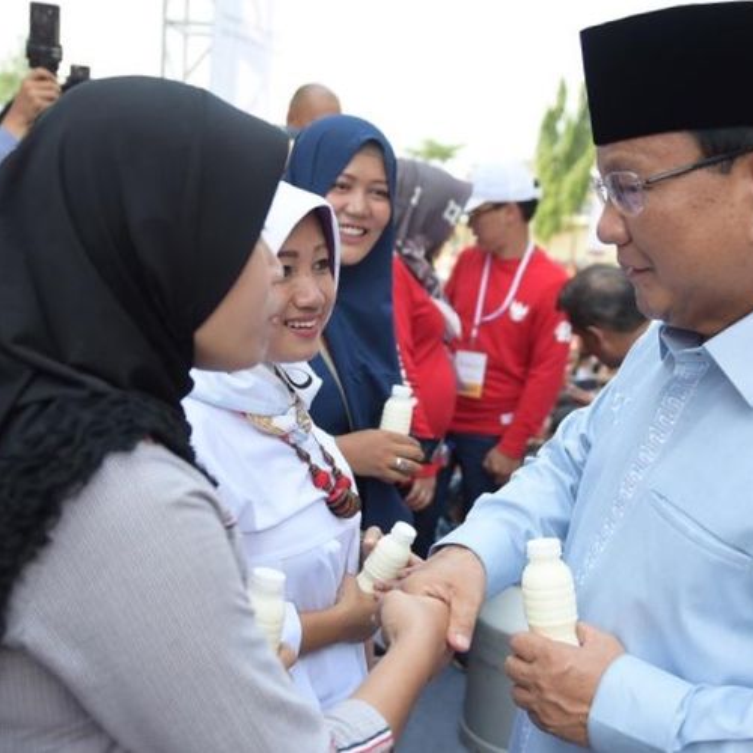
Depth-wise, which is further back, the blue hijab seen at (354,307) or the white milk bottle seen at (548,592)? the blue hijab
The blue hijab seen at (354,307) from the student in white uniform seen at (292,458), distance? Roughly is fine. about 0.5 metres
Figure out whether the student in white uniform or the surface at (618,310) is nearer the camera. the student in white uniform
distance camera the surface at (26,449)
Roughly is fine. about 1.0 metres
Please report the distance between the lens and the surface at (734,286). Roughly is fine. about 1.3 metres
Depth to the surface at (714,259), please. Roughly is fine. about 1.3 metres
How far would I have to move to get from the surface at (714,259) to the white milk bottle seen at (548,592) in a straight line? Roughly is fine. about 0.4 metres
